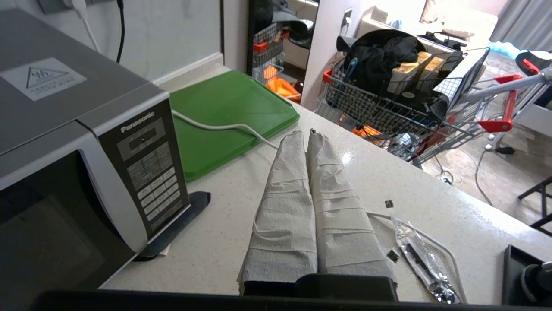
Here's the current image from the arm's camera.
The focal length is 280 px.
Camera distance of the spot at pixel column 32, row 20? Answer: 0.470 metres
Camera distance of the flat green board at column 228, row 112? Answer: 0.790 metres
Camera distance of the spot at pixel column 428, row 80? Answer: 1.097 metres
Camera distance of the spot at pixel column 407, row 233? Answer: 0.597 metres
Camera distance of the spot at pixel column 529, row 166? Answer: 2.271 metres
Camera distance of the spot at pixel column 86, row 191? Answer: 0.318 metres
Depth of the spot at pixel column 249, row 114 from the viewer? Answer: 0.797 metres
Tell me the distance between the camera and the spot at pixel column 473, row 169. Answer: 2.150 metres
